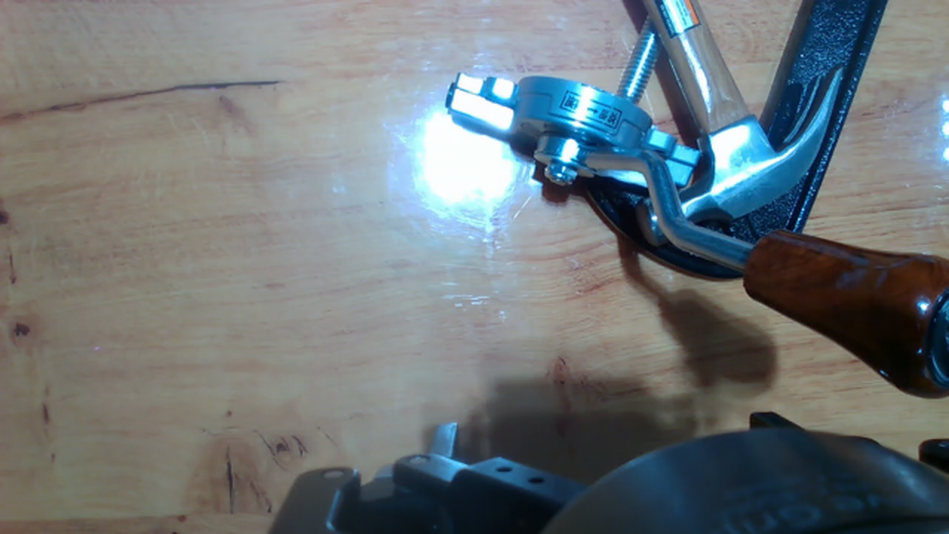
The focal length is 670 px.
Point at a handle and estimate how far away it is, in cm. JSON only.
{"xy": [713, 95], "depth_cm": 38.2}
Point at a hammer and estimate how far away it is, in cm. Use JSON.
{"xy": [752, 172], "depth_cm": 38.0}
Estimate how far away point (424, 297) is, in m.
0.427
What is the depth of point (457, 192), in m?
0.425
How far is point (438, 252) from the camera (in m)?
0.426
